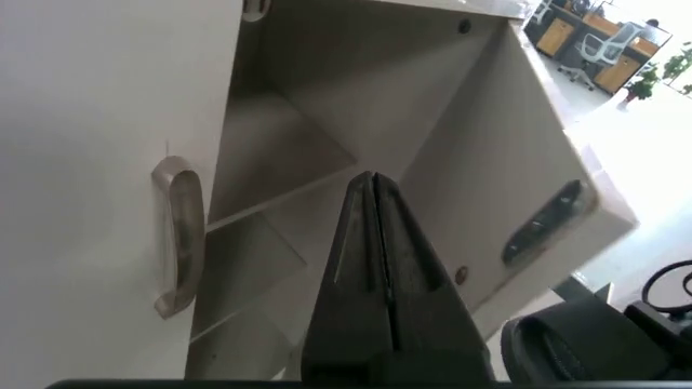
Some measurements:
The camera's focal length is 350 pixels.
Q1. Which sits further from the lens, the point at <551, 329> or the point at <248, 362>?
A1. The point at <248, 362>.

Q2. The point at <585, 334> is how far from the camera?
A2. 29.5 centimeters.

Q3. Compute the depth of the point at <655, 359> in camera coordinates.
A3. 28.8 centimeters.

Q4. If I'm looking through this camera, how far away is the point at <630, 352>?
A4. 28.7 centimeters.

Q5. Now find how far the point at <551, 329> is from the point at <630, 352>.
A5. 6.1 centimeters.

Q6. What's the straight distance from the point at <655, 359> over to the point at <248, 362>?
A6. 53.3 centimeters.

